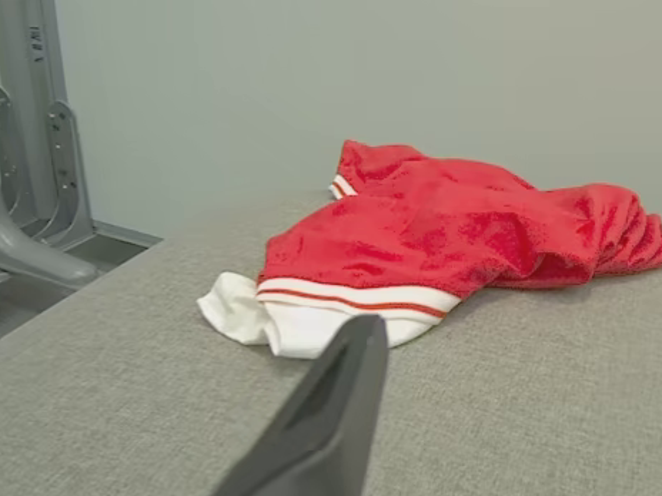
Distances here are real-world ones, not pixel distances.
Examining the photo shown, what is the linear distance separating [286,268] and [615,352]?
17.0 centimetres

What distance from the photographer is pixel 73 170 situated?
41.35 inches

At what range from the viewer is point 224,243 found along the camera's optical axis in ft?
1.476

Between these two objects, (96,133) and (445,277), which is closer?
(445,277)

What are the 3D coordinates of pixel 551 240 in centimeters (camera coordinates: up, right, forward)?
(0.5, 11.9, 36.8)

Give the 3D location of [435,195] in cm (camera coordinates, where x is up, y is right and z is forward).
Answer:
(3.1, 6.1, 40.5)

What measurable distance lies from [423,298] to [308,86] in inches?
21.74

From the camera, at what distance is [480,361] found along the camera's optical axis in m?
0.324

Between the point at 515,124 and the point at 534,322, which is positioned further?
the point at 515,124

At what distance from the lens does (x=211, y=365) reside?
332 millimetres

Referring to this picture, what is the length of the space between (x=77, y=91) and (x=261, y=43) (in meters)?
0.284

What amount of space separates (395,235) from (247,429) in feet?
0.479

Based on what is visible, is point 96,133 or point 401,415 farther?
point 96,133

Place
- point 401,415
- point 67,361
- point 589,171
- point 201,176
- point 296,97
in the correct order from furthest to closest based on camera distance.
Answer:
point 201,176 > point 296,97 > point 589,171 > point 67,361 > point 401,415

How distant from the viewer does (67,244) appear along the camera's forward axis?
3.571ft

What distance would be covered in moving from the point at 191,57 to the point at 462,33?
13.25 inches

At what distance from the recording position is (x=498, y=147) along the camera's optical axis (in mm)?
774

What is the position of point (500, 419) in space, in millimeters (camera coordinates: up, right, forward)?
(-74, 71, 289)

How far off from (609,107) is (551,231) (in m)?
0.392

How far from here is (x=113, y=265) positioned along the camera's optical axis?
1.115m

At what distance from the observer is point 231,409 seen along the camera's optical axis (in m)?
0.304

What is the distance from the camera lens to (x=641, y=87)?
0.676m

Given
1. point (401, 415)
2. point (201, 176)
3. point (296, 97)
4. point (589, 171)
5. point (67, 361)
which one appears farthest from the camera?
point (201, 176)
